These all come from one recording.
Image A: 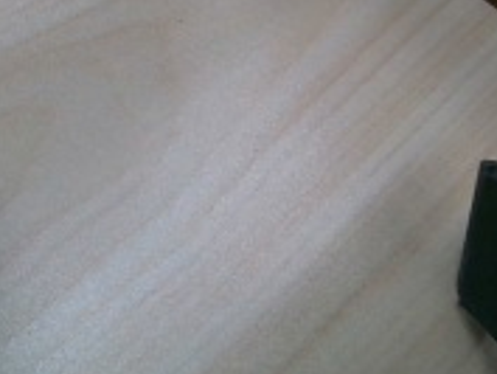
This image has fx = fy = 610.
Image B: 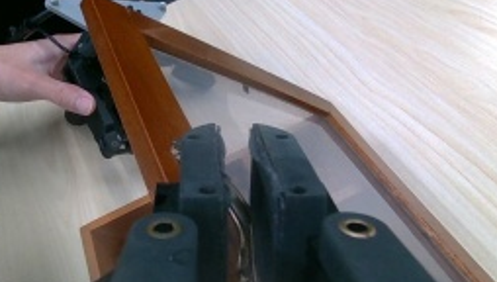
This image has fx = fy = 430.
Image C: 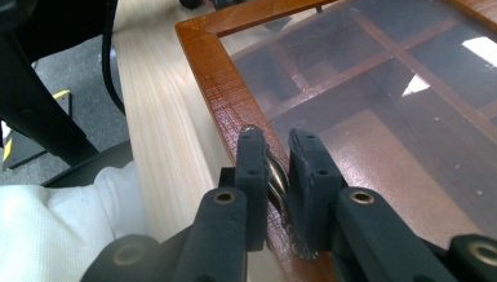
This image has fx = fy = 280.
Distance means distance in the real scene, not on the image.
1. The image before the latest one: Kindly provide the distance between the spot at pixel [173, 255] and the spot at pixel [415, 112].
34.9 centimetres
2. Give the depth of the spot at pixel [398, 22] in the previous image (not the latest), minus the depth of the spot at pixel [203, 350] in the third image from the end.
34.2 centimetres
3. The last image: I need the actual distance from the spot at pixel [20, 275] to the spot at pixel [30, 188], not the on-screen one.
10.3 centimetres
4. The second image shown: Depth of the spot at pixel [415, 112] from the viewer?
37.6 centimetres
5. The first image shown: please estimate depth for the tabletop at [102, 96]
12.0 centimetres
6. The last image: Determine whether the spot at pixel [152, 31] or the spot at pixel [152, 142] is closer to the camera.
The spot at pixel [152, 142]
